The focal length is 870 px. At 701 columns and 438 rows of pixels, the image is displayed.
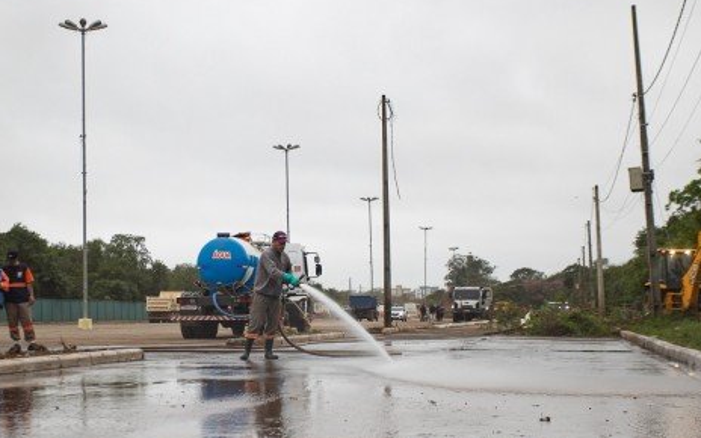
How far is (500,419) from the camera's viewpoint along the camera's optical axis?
7.29 metres

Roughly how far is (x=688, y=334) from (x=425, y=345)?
6.19 m

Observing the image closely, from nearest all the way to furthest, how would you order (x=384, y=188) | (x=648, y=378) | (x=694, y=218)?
1. (x=648, y=378)
2. (x=384, y=188)
3. (x=694, y=218)

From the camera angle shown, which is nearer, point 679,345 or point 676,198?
point 679,345

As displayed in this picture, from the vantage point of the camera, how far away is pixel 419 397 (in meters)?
8.87

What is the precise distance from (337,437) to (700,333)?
57.5 ft

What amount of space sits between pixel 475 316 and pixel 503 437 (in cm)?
5628

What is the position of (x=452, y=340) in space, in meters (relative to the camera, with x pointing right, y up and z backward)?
(2.89, -3.49, -25.10)

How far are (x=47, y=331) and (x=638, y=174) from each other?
79.5ft

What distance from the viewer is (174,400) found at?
8230 millimetres

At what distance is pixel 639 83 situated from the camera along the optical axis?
31846 mm

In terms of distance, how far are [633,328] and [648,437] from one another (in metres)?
24.4

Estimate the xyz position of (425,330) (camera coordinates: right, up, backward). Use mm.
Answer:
(2962, -4460, -35049)

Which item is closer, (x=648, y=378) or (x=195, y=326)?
(x=648, y=378)

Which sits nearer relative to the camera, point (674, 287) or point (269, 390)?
point (269, 390)

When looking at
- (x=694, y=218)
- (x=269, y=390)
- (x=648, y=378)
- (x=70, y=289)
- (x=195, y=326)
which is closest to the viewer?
(x=269, y=390)

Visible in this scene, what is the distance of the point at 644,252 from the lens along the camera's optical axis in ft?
238

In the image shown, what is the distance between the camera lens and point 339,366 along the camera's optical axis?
13333mm

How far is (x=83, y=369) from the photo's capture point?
12494 mm

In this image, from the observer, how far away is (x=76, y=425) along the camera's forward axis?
6447 mm

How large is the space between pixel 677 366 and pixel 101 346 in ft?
37.0

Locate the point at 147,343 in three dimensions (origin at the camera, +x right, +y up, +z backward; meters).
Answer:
(-5.08, -3.12, -21.34)

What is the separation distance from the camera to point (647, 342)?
22.0 m
